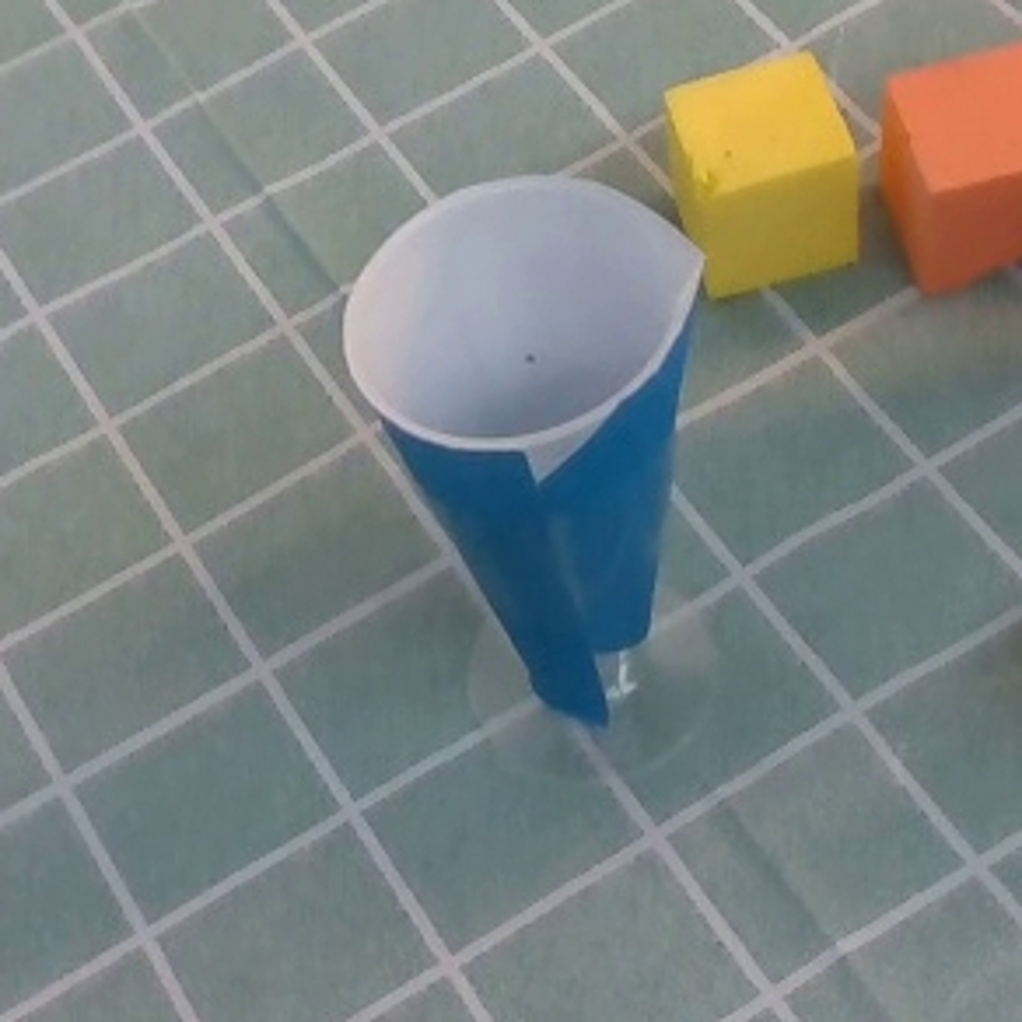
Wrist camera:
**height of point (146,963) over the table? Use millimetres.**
0 mm.

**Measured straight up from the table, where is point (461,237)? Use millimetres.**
117 mm.

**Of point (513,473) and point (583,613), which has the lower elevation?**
Point (583,613).

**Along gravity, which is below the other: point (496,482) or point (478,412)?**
Point (478,412).

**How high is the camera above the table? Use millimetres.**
385 mm.

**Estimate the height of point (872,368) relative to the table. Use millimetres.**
0 mm.

